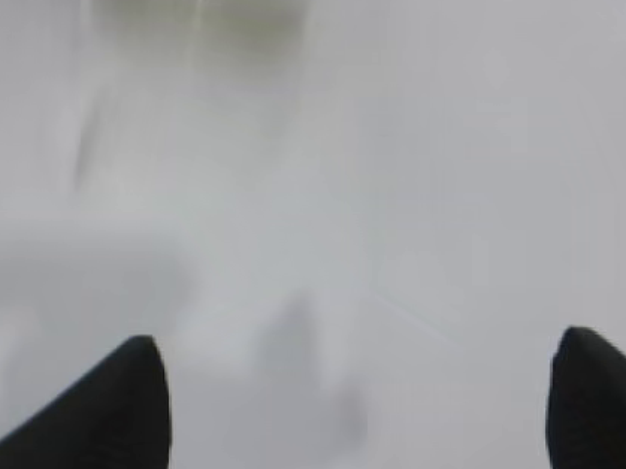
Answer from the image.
Operator: How far off is point [23, 162] from point [163, 454]? (Unit: mm) Just the number.
Robot: 223
Operator: Need depth of point [23, 162] from the camera. (Unit: mm) Just the number.
Robot: 310
Operator: What's the depth to point [232, 8]? (Unit: mm) Just the number.
Robot: 379
Operator: Along the viewing direction, how far away is point [66, 99]? (Unit: mm) Just the number.
Robot: 331
